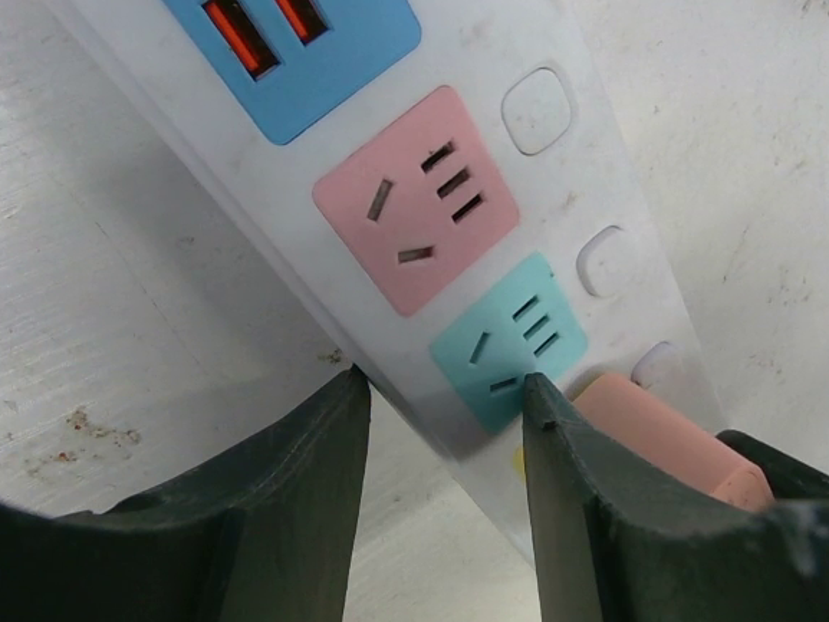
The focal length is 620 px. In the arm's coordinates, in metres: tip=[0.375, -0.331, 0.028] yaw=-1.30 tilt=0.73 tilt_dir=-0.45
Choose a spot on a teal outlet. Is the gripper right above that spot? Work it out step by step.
Teal outlet: at (512, 341)
Going straight down, the gripper lands at: (442, 382)
Gap right in the image ~ 0.013 m
Gap up in the image ~ 0.012 m
Image right, in the arm's axes = (cos(yaw), sin(yaw)) = (cos(-1.30), sin(-1.30)) = (0.267, -0.964)
Image up, in the arm's axes = (-sin(yaw), cos(yaw)) = (0.964, 0.267)
Move = gap right * image right + gap up * image up = 0.013 * (0.267, -0.964) + 0.012 * (0.964, 0.267) = (0.015, -0.009) m
Target = tip + move = (0.375, -0.331) + (0.015, -0.009) = (0.390, -0.340) m
Distance to move = sqrt(0.015**2 + (-0.009)**2) = 0.017 m
Lined up (within 0.02 m)? 0.017 < 0.02, so yes
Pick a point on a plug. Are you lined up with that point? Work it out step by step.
Plug: at (654, 434)
Going straight down, the gripper lands at: (442, 382)
Gap right in the image ~ 0.035 m
Gap up in the image ~ -0.006 m
Image right, in the arm's axes = (cos(yaw), sin(yaw)) = (cos(-1.30), sin(-1.30)) = (0.267, -0.964)
Image up, in the arm's axes = (-sin(yaw), cos(yaw)) = (0.964, 0.267)
Move = gap right * image right + gap up * image up = 0.035 * (0.267, -0.964) + (-0.006) * (0.964, 0.267) = (0.004, -0.035) m
Target = tip + move = (0.375, -0.331) + (0.004, -0.035) = (0.379, -0.366) m
Distance to move = sqrt(0.004**2 + (-0.035)**2) = 0.035 m
Lined up (within 0.02 m)? 0.035 >= 0.02, so no
